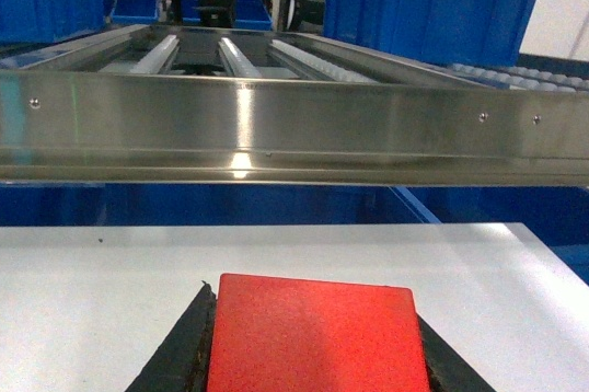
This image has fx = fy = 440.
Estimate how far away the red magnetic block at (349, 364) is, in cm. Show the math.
Real span ~ 3.5 cm
Edges: (209, 364), (426, 364)
Span in the image = 426 - 209 = 217 px
Depth = focal length * real span / span in the image = 440 * 3.5 / 217 = 7.1 cm
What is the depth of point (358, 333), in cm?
7.4
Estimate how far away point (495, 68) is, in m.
0.911
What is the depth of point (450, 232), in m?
0.529
